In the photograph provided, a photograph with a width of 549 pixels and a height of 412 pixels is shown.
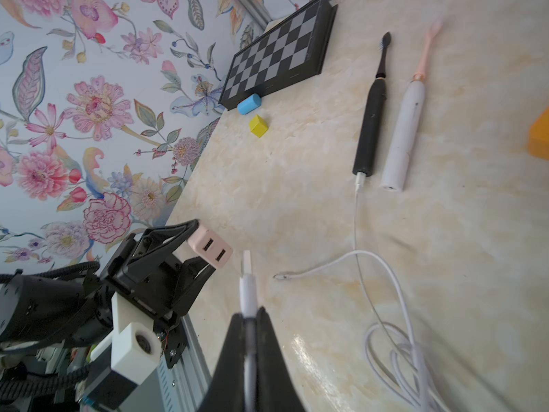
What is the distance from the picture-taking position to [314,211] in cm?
36.5

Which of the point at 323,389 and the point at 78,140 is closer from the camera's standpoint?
the point at 323,389

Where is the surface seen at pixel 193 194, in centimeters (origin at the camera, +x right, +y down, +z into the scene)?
(-24.2, -3.3, 65.5)

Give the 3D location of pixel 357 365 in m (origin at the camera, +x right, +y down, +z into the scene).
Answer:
(0.088, 0.163, 0.270)

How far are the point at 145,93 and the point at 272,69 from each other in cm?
37.4

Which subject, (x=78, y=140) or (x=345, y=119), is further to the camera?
(x=78, y=140)

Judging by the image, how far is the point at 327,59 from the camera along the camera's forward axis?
452 mm

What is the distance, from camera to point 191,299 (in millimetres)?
253

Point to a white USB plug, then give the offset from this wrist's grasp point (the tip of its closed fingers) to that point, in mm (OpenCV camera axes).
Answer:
(246, 286), offset (-2, -16, 0)

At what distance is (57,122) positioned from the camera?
0.515 metres

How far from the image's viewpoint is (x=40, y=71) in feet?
1.527

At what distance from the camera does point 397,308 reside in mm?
263

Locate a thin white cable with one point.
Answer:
[360,180]

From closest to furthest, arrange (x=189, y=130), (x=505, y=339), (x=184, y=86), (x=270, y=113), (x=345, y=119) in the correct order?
(x=505, y=339)
(x=345, y=119)
(x=270, y=113)
(x=184, y=86)
(x=189, y=130)

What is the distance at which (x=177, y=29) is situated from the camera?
0.595 meters

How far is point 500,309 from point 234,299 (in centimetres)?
34.0

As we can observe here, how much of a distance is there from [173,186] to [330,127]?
1.846 ft

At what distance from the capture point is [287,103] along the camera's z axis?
0.493m

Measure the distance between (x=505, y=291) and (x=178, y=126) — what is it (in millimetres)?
746
